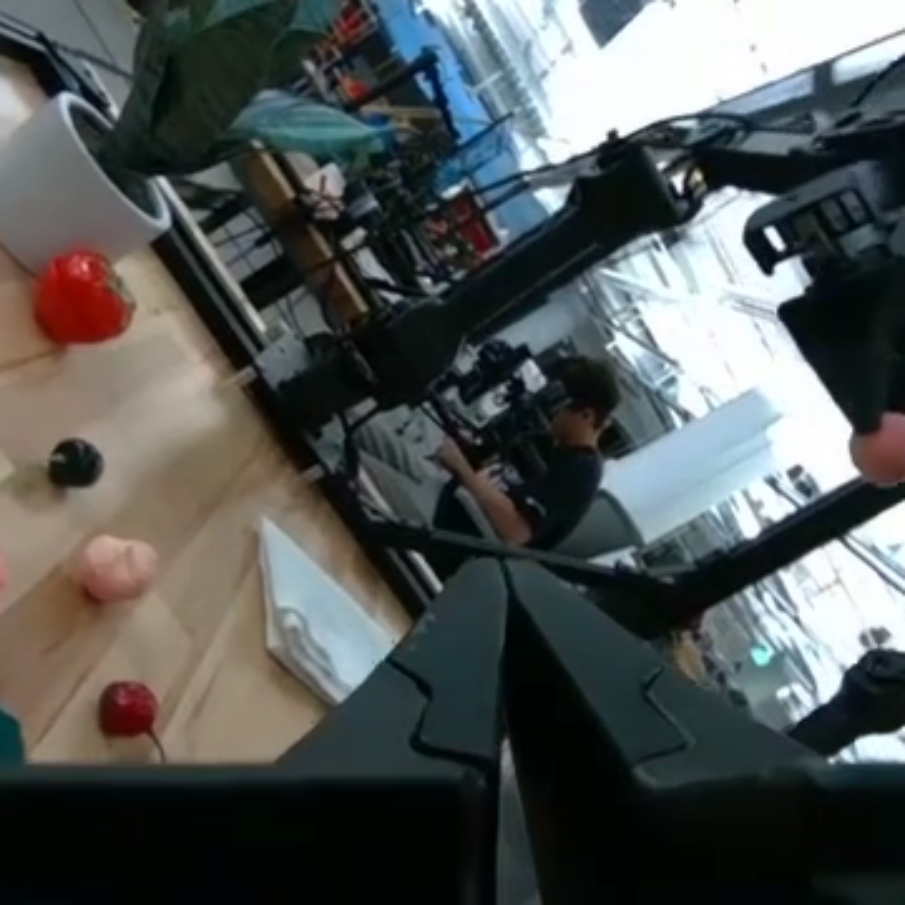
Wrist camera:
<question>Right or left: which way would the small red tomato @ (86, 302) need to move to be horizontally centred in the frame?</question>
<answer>right</answer>
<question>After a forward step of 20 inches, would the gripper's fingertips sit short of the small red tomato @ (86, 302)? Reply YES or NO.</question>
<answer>NO</answer>
